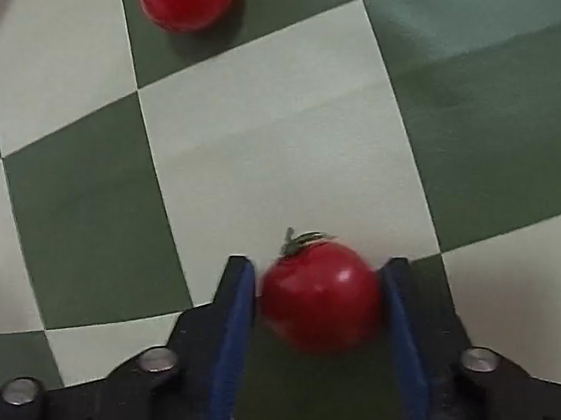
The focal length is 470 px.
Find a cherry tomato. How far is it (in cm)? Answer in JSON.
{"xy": [317, 294], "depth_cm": 11.0}
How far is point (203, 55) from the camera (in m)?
0.144
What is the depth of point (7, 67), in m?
0.170
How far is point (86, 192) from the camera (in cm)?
15.6
